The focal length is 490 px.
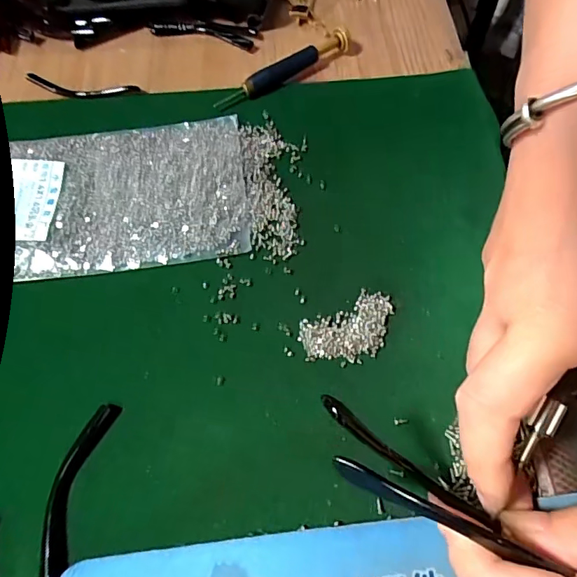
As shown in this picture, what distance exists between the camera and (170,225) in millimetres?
248

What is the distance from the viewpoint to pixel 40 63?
0.318 m

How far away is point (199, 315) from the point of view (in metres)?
0.229

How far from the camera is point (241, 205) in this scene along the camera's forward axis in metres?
0.254

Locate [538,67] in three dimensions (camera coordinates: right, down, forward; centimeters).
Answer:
(7.7, -6.8, 15.2)

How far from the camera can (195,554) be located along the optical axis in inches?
7.19

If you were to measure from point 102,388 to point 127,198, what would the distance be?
0.326 ft

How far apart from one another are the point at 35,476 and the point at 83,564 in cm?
4.1

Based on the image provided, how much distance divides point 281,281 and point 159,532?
0.118 m

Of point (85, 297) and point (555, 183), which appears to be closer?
point (555, 183)

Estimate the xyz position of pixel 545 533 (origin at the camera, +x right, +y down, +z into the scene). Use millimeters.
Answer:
(81, 77, 154)

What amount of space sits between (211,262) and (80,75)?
17.0 cm

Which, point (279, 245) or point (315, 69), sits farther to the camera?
point (315, 69)

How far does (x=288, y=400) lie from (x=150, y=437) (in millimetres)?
60

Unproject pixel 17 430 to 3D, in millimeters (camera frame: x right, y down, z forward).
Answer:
(-114, 60, 207)

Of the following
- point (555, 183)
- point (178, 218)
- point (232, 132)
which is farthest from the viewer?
point (232, 132)

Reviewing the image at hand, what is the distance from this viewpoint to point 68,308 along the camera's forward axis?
0.233 metres

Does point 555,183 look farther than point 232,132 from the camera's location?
No

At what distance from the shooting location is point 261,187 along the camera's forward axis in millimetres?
261

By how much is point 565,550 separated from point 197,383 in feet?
0.479

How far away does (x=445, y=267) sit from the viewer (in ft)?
0.777

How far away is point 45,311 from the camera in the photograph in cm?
23.2

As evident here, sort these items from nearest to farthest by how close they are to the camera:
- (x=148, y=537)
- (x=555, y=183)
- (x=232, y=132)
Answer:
(x=555, y=183), (x=148, y=537), (x=232, y=132)
